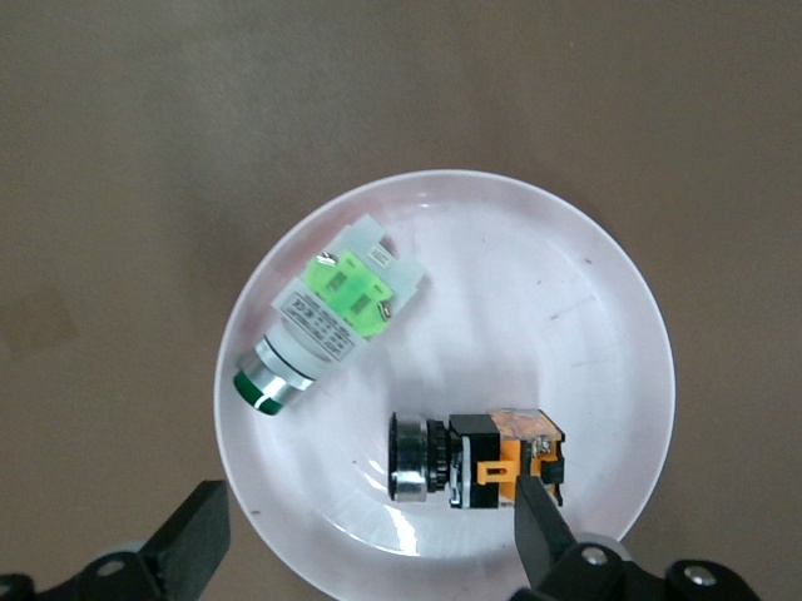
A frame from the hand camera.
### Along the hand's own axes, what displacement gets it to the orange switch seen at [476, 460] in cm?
3.7 right, 0.4 up, 1.6 forward

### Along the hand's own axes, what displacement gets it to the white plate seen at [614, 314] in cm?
10.0 right, 5.5 up, 4.7 forward

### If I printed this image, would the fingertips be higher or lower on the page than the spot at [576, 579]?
higher

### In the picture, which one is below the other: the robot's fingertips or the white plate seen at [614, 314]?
the robot's fingertips

